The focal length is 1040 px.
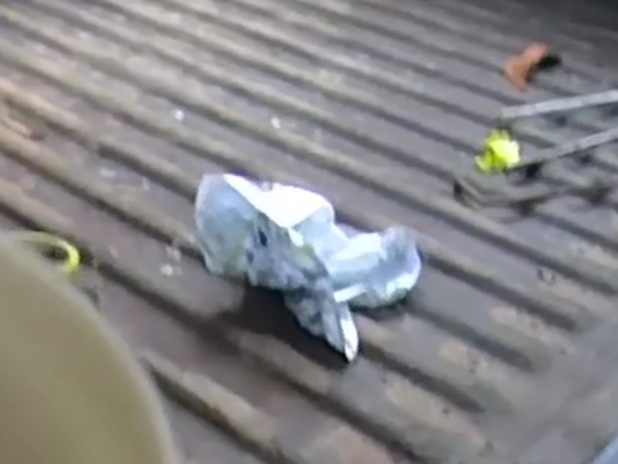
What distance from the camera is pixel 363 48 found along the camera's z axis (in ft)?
4.922

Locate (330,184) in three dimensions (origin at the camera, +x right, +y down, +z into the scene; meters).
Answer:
(0.025, -0.053, 1.171)

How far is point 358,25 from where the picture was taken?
5.083 feet

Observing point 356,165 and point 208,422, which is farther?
point 356,165

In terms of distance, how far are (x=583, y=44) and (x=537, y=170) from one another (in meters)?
0.339

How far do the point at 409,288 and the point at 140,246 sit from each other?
0.920ft

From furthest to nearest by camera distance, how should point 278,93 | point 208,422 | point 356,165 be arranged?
point 278,93 → point 356,165 → point 208,422

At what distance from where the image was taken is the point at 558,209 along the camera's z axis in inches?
43.98

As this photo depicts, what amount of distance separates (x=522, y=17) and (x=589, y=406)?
2.817 feet

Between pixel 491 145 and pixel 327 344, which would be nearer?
pixel 327 344

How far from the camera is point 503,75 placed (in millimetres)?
1390

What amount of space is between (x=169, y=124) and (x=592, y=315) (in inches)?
23.21

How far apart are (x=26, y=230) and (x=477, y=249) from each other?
1.476 ft

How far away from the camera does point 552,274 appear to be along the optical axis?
1024 millimetres

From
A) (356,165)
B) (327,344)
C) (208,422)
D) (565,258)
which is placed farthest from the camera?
(356,165)

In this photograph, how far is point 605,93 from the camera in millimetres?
1320

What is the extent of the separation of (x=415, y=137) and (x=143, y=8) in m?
0.603

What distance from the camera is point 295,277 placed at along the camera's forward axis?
3.028 ft

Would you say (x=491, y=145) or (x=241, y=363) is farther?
(x=491, y=145)

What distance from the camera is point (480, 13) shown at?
1594 millimetres

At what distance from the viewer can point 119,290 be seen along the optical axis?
995mm

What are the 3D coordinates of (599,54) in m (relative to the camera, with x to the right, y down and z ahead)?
(0.404, -0.247, 1.423)

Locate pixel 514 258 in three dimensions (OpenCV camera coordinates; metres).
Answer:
(0.209, 0.027, 1.047)
